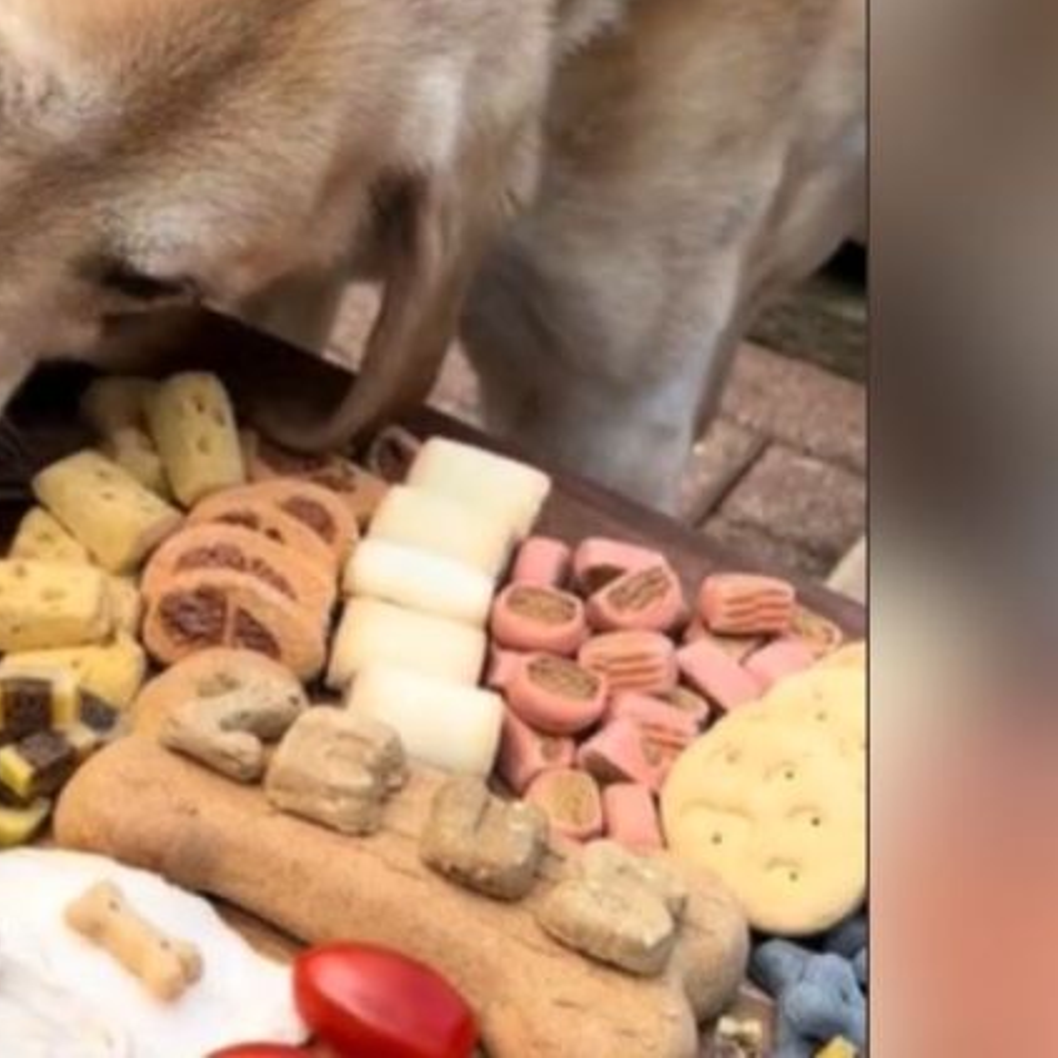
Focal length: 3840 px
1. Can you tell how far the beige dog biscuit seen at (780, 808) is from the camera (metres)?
Roughly 0.946 m
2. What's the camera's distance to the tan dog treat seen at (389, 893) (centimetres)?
Roughly 91.9 cm
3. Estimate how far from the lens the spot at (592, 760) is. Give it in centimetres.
Roughly 98.1 cm
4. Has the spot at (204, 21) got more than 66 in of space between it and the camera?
No
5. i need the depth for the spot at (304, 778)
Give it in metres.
Roughly 0.938 m
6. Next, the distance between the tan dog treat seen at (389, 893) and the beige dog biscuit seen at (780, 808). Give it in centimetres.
Roughly 10.4 cm
